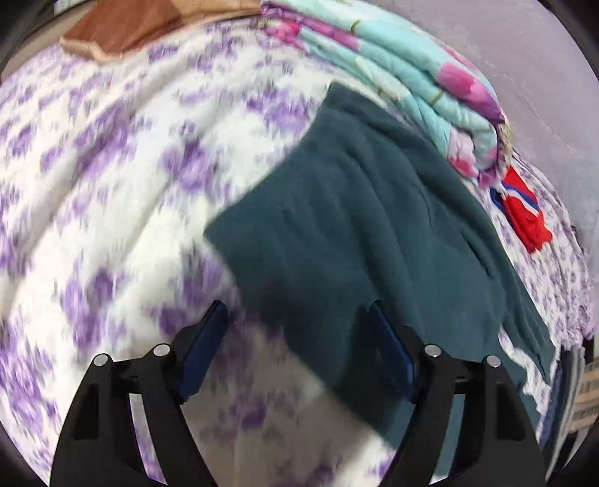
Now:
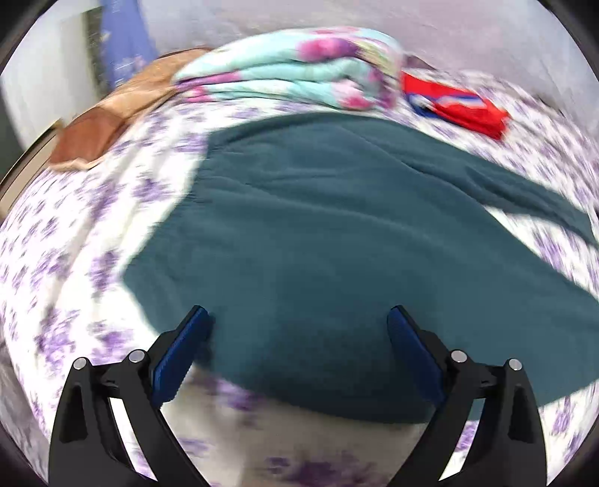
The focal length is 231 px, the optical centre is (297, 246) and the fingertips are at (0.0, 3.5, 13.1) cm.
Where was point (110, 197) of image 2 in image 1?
[117, 139]
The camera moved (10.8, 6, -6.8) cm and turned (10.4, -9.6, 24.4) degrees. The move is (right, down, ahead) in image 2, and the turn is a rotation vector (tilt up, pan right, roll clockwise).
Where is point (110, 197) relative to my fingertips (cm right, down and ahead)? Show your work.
Match in image 1: (117, 139)
Lens distortion: too large to triangulate
Estimated depth ≈ 20.6 cm
Right of the camera ≈ -22.8 cm
Down from the camera ≈ -6.0 cm
Offset = (right, down, depth) − fingertips = (-22.8, -6.0, 20.6) − (0.0, 3.5, 13.1) = (-22.8, -9.5, 7.5) cm
Is that point where the fingertips would close? no
